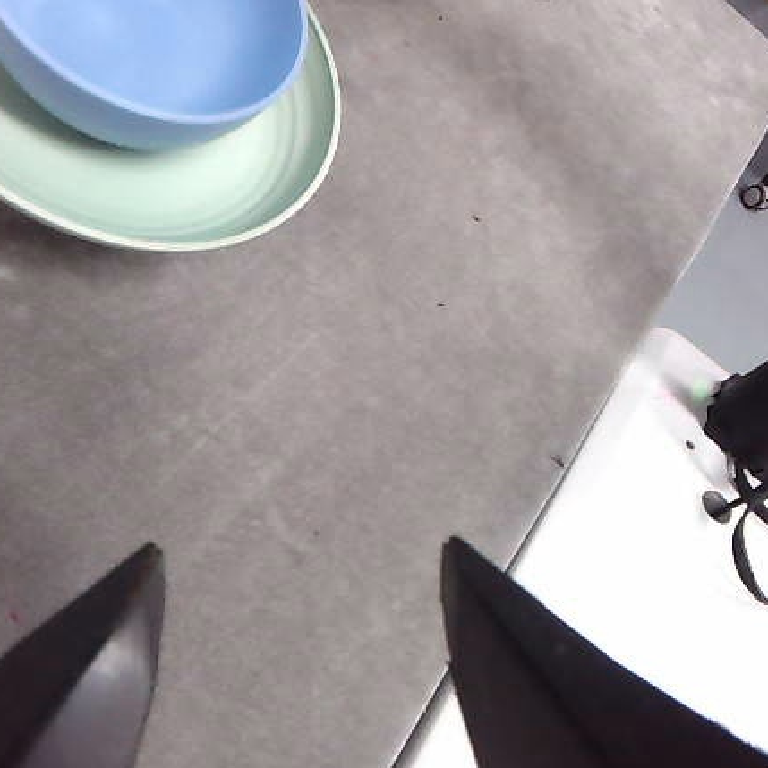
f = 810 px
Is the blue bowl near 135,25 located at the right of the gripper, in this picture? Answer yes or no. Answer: No.
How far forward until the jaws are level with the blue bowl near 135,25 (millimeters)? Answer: In the gripper's forward direction, the gap from the tips to the blue bowl near 135,25 measures 330 mm.
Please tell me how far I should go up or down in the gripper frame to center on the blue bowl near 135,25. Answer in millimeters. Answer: The up/down move of the end effector in its own frame that lines it up with the blue bowl near 135,25 is 89 mm up.
